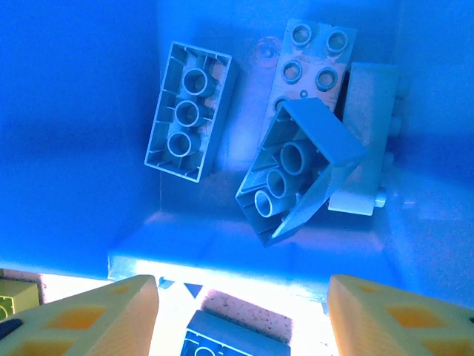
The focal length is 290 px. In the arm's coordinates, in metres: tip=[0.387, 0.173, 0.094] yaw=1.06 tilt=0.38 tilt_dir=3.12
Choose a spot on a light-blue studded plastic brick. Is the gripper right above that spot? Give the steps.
Light-blue studded plastic brick: pixel (308, 153)
Going straight down, the gripper lands at: (260, 240)
Offset right in the image ≈ 0.021 m
Offset up in the image ≈ 0.042 m
Image right, in the arm's axes = (cos(yaw), sin(yaw)) = (cos(1.06), sin(1.06)) = (0.489, 0.872)
Image up, in the arm's axes = (-sin(yaw), cos(yaw)) = (-0.872, 0.489)
Move = offset right × image right + offset up × image up = 0.021 × (0.489, 0.872) + 0.042 × (-0.872, 0.489) = (-0.026, 0.039) m
New position = tip + move = (0.387, 0.173) + (-0.026, 0.039) = (0.361, 0.212) m
Length of the move = √((-0.026)² + 0.039²) = 0.047 m
Lined up (within 0.02 m)? 0.047 ≥ 0.02, so no
